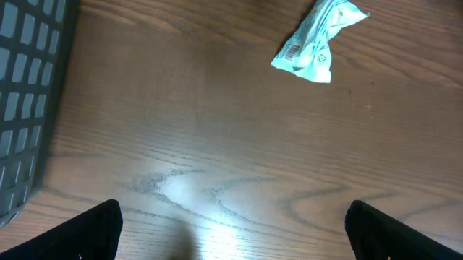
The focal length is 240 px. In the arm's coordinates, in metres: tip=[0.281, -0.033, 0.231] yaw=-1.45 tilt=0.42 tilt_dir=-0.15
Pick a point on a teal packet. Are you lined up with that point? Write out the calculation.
Teal packet: at (302, 58)
Going straight down, the gripper lands at: (212, 145)
Gap right in the picture ~ 0.111 m
Gap up in the picture ~ 0.115 m
Picture right, in the arm's axes = (cos(yaw), sin(yaw)) = (cos(-1.45), sin(-1.45)) = (0.121, -0.993)
Picture up, in the arm's axes = (-sin(yaw), cos(yaw)) = (0.993, 0.121)
Move = gap right * picture right + gap up * picture up = 0.111 * (0.121, -0.993) + 0.115 * (0.993, 0.121) = (0.128, -0.096) m
Goal = tip + move = (0.281, -0.033) + (0.128, -0.096) = (0.409, -0.129) m
Length of the move = sqrt(0.128**2 + (-0.096)**2) = 0.160 m
Lined up (within 0.02 m)? 0.160 >= 0.02, so no
